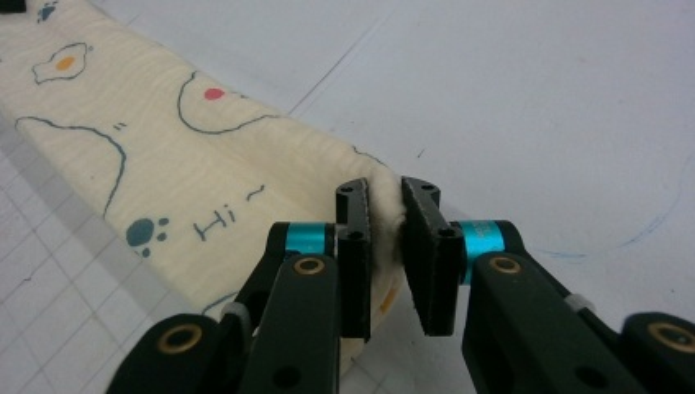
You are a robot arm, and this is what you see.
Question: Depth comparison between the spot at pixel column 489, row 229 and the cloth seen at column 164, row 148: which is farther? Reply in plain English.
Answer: Between the spot at pixel column 489, row 229 and the cloth seen at column 164, row 148, the more distant from the lens is the cloth seen at column 164, row 148.

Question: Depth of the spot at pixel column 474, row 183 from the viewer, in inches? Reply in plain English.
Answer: The depth of the spot at pixel column 474, row 183 is 4.9 inches.

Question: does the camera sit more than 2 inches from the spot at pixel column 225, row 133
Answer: yes

